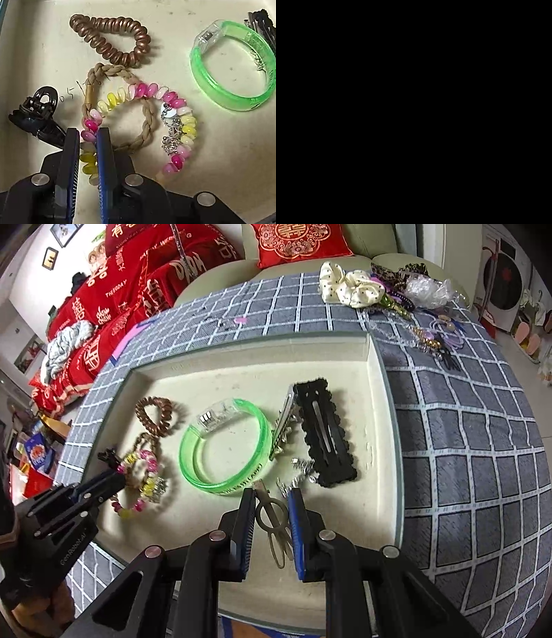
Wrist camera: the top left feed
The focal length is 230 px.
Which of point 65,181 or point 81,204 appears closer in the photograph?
point 65,181

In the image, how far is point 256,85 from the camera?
0.178 meters

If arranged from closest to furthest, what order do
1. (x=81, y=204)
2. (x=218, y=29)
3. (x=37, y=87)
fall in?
(x=81, y=204) → (x=37, y=87) → (x=218, y=29)

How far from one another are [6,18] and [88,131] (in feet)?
0.337

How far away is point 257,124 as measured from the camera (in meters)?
0.163

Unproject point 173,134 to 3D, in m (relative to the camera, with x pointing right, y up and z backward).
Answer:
(0.023, -0.015, -0.146)

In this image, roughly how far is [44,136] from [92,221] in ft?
0.188

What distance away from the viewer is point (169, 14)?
193mm

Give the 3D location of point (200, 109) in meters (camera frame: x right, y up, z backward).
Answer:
(0.044, 0.001, -0.159)

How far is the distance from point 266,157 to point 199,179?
60 millimetres

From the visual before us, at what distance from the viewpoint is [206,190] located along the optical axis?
13.9cm

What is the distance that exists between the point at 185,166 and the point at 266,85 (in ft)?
0.320

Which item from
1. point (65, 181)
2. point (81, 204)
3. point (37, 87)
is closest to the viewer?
point (65, 181)

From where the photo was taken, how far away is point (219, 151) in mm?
150

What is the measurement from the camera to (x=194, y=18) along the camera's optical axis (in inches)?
7.74

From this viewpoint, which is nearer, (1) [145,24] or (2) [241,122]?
(2) [241,122]

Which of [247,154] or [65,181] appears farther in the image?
[247,154]

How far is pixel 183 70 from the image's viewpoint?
0.559 feet

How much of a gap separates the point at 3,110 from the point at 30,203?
8.0cm

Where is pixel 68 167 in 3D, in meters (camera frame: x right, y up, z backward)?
(-0.026, -0.022, -0.087)

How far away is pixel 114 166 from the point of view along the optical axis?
93mm

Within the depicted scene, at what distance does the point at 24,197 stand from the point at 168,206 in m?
0.048

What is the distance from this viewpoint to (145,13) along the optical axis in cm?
18.9
